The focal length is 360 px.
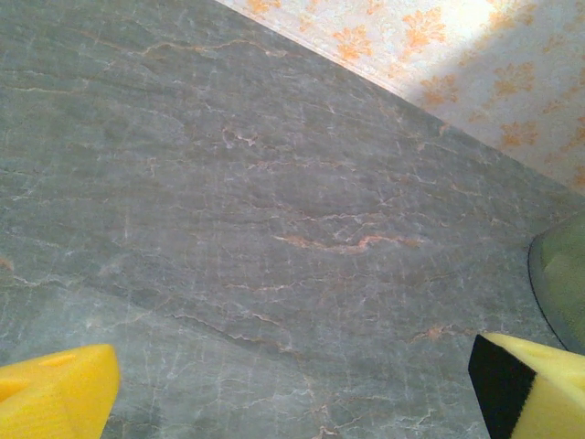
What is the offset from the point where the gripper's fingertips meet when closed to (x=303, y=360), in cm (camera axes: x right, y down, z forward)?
(1.1, 8.3, 20.6)

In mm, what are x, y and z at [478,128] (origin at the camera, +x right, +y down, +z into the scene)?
(293, -141, 550)

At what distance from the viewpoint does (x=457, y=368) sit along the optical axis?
34.7 cm

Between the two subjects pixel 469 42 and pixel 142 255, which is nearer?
pixel 142 255

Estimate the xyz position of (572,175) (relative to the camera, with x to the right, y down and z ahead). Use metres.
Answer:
(0.456, -0.072, 0.570)

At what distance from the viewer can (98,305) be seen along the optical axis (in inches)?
10.50

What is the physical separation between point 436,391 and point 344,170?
0.25 m

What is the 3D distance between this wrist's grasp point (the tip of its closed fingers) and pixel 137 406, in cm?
20.6

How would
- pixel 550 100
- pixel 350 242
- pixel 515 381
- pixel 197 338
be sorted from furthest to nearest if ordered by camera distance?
pixel 550 100
pixel 350 242
pixel 197 338
pixel 515 381

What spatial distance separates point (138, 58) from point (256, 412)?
37.9 centimetres

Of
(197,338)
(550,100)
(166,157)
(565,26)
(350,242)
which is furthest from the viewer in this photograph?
(550,100)

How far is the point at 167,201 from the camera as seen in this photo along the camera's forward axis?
1.072 feet

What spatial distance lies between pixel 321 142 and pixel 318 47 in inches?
6.94

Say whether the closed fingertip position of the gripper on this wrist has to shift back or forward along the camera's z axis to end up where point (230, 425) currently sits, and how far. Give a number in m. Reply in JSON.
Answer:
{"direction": "forward", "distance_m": 0.165}

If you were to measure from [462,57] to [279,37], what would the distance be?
0.826 feet

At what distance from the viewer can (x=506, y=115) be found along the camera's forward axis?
1.715ft

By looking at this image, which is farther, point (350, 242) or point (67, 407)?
point (350, 242)

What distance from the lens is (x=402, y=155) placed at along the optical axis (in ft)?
1.57

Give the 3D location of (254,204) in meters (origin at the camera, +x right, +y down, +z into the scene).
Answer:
(-0.033, -0.016, 0.358)

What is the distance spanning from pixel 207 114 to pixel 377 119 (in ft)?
0.78

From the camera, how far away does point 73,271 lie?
27.2 centimetres

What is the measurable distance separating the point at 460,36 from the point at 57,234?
0.50 meters

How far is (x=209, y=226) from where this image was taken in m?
0.33

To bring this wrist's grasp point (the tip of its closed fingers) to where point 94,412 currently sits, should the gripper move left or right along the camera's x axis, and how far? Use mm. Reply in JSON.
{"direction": "left", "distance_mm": 48}

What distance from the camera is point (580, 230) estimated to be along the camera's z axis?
42.5 centimetres

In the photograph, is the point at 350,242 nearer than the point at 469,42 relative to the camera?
Yes

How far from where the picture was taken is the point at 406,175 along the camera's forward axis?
18.10 inches
